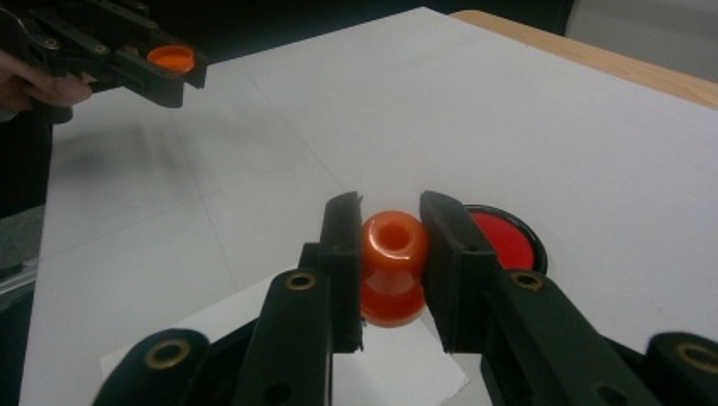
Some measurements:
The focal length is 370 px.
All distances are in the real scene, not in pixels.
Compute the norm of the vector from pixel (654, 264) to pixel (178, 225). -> The 3D distance between pixel (654, 264) and pixel (178, 225) comes to 29.1 cm.
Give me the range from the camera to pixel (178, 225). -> The estimated depth of pixel (178, 225) from the camera is 25.2 cm.
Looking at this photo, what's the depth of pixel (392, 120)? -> Pixel (392, 120) is at a depth of 32.9 cm.
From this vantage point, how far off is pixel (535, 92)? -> The estimated depth of pixel (535, 92) from the camera is 34.6 cm.
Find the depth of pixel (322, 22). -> The depth of pixel (322, 22) is 54.2 cm.
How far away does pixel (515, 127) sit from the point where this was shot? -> The distance between the lens and pixel (515, 127) is 30.6 cm.
